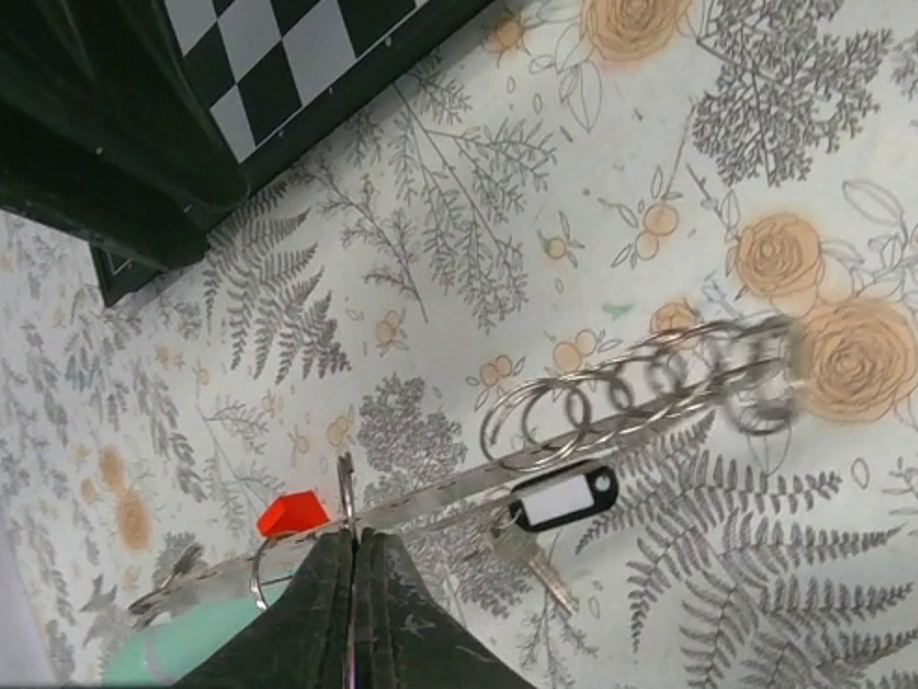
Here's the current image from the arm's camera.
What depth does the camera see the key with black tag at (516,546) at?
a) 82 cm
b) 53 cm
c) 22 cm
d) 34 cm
d
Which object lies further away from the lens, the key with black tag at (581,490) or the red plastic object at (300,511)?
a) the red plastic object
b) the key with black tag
a
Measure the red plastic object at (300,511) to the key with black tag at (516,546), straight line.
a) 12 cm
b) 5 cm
a
